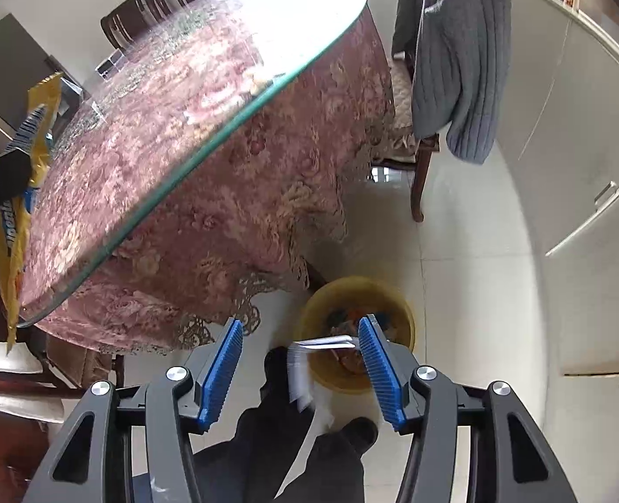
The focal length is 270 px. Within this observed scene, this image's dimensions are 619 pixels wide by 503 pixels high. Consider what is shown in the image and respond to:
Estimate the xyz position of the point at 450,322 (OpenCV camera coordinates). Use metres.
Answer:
(0.460, 0.230, 0.772)

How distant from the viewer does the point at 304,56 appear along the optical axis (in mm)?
206

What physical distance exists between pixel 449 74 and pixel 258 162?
37.6 centimetres

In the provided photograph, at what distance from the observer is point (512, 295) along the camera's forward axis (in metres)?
0.737

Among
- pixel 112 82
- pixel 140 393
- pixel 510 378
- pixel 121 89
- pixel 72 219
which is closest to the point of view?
pixel 140 393

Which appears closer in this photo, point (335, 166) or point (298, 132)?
point (298, 132)

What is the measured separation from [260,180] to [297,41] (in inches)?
6.40

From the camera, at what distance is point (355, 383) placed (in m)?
0.645

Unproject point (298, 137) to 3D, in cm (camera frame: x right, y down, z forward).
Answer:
(-1.0, -11.2, 24.9)

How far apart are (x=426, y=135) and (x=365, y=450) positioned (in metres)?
0.889

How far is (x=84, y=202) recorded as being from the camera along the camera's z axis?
221 millimetres

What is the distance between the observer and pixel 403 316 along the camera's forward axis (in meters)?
0.616

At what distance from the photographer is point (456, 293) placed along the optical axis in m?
0.800

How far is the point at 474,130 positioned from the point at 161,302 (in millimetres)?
619

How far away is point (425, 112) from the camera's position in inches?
18.06

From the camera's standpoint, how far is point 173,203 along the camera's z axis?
0.206 meters

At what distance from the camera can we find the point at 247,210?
271 mm

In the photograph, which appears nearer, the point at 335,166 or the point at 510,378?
the point at 335,166

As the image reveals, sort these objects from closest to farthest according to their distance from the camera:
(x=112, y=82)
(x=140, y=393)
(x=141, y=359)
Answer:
(x=140, y=393), (x=112, y=82), (x=141, y=359)

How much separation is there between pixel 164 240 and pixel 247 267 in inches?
5.89

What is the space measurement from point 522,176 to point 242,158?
42.78 inches

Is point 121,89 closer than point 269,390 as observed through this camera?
Yes

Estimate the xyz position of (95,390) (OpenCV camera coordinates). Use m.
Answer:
(-0.065, 0.043, 0.055)
